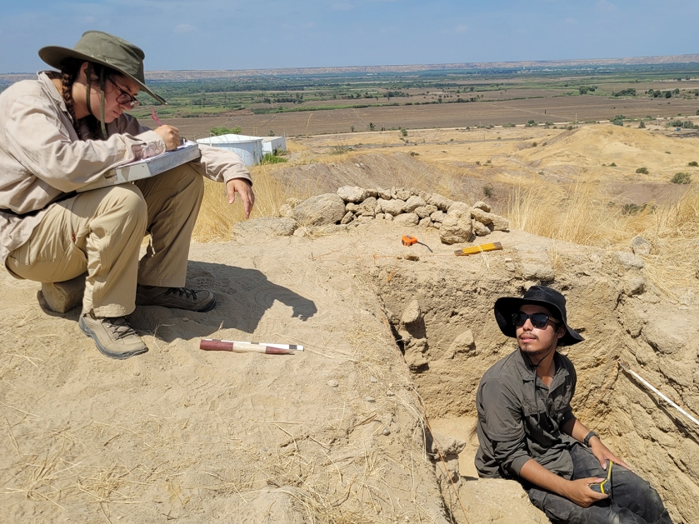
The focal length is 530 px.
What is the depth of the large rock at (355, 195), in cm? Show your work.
Opposite edges: (337, 191), (368, 196)
Physical span ≈ 33.4 cm
Apparent span = sqrt((368 - 337)^2 + (196 - 191)^2) = 31 px
Depth = focal length * physical span / apparent span = 530 * 33.4 / 31 = 571.0 cm
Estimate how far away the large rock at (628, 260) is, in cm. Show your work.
Opposite edges: (612, 258), (645, 264)
Physical span ≈ 28.4 cm
Apparent span = sqrt((645 - 612)^2 + (264 - 258)^2) = 34 px
Depth = focal length * physical span / apparent span = 530 * 28.4 / 34 = 442.7 cm
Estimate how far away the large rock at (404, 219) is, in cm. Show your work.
Opposite edges: (393, 221), (419, 219)
Physical span ≈ 26.3 cm
Apparent span = sqrt((419 - 393)^2 + (221 - 219)^2) = 26 px
Depth = focal length * physical span / apparent span = 530 * 26.3 / 26 = 536.1 cm
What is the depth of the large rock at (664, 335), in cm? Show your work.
Opposite edges: (641, 332), (691, 332)
Physical span ≈ 37.5 cm
Apparent span = 691 - 641 = 50 px
Depth = focal length * physical span / apparent span = 530 * 37.5 / 50 = 397.5 cm
